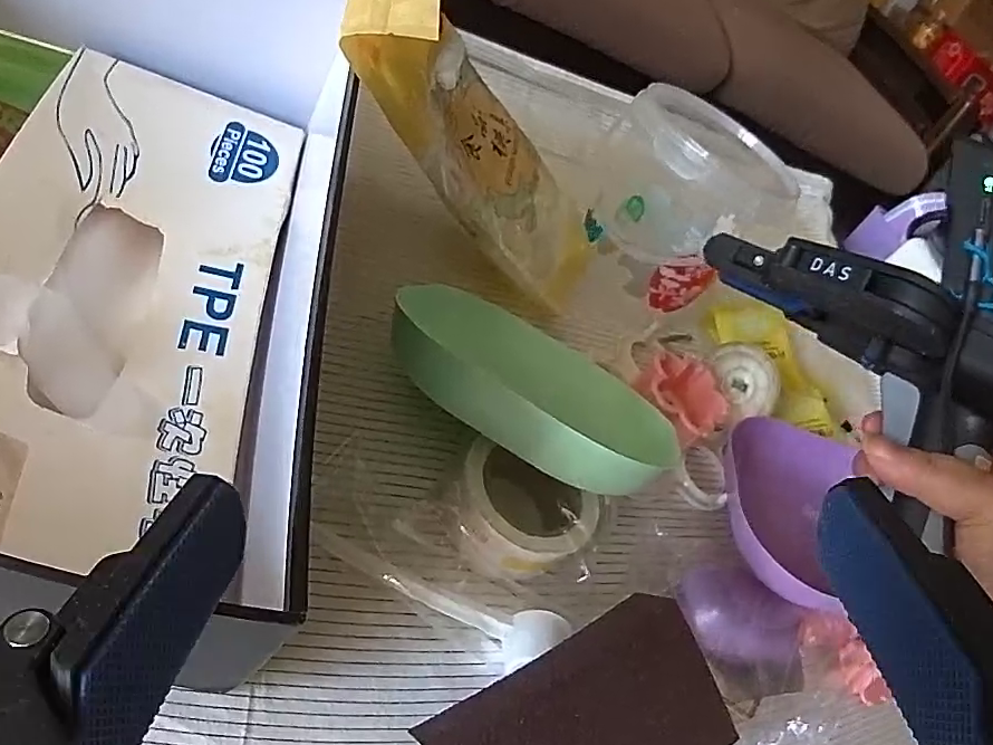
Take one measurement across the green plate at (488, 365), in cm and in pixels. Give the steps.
True size: about 11.1 cm
Edges: (395, 312), (662, 473)
Size in the image = sqrt((662 - 395)^2 + (473 - 312)^2) = 312 px
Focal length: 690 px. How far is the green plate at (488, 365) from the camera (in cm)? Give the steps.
Distance from the camera = focal length * true size / size in the image = 690 * 11.1 / 312 = 24.5 cm
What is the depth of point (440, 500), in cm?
26.2
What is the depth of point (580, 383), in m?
0.289
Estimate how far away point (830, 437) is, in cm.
38.4
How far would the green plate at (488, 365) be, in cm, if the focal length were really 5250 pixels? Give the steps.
Distance from the camera = focal length * true size / size in the image = 5250 * 11.1 / 312 = 186.8 cm
